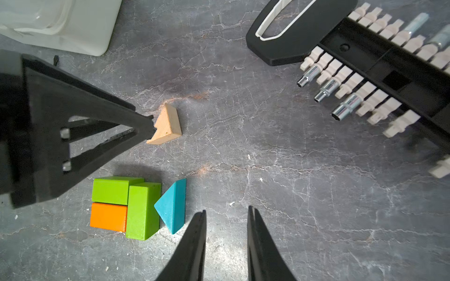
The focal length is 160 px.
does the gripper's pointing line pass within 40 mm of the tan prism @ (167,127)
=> No.
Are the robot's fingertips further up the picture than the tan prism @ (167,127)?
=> No.
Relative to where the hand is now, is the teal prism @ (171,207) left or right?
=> Left.
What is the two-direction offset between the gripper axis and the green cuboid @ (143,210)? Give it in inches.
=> 4.2 in to the left, then 3.3 in down.
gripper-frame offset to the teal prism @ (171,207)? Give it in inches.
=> 2.6 in to the left, then 2.8 in down, then 3.0 in forward.
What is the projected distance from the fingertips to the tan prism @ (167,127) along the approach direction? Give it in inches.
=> 5.2 in.
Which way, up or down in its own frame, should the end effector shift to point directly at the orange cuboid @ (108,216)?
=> Down.
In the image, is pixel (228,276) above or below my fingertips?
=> Below.
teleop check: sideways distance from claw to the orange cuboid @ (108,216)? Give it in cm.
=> 16.0 cm to the left.
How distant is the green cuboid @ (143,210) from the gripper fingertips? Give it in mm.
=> 156 mm.
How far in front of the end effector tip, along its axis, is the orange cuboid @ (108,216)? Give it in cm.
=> 8.3 cm.
